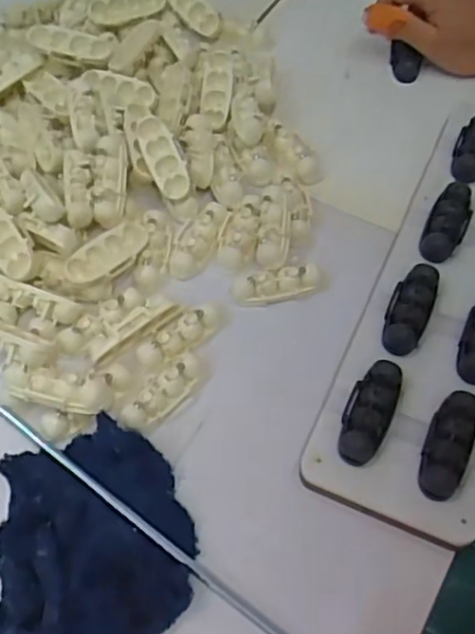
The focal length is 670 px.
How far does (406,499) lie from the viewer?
0.356 metres

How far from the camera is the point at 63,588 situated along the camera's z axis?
13.51 inches

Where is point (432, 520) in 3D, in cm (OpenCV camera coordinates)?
(10.4, 10.8, 35.0)

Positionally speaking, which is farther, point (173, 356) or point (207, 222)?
point (207, 222)

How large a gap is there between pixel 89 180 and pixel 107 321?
0.108 meters

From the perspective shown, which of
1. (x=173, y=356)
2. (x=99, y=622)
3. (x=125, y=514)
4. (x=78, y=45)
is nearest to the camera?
(x=99, y=622)

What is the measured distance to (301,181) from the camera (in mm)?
492

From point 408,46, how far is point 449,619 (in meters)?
0.426

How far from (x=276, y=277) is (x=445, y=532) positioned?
0.187 meters

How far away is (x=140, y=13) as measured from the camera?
57.1cm

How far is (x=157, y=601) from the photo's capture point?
337mm

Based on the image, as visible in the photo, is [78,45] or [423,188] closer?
[423,188]

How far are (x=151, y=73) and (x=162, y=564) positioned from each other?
15.01 inches

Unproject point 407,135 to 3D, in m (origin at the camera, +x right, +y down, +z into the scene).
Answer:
(0.132, -0.141, 0.519)

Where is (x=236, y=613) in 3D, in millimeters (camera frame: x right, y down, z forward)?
(0, 152, 341)

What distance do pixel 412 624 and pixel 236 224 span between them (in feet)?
0.897

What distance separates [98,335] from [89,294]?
0.033 meters

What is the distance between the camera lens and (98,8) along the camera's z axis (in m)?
0.559

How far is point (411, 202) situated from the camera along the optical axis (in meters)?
0.478

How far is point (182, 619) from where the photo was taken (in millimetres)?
339

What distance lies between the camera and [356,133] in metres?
0.524

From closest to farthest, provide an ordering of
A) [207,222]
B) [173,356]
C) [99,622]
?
[99,622] < [173,356] < [207,222]

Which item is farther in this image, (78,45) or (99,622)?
(78,45)
